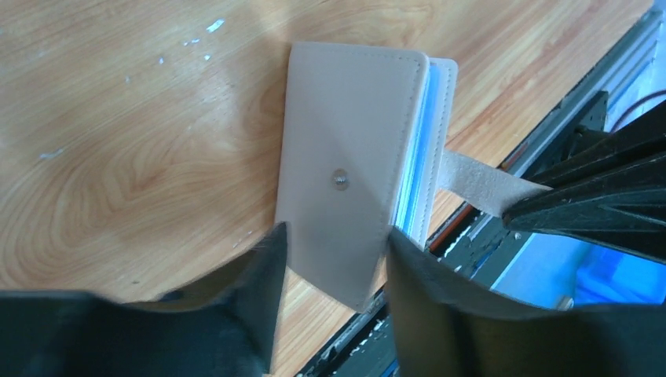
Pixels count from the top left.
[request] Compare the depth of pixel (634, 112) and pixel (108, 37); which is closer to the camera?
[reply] Pixel (108, 37).
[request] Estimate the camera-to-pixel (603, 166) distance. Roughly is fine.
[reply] 5 in.
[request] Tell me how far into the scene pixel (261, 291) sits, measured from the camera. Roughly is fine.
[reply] 4 in.
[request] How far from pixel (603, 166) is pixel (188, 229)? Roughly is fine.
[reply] 7 in.
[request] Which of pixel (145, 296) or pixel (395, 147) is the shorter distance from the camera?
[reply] Pixel (395, 147).
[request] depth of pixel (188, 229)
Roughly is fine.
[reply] 6 in.
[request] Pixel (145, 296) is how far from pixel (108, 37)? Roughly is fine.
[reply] 4 in.
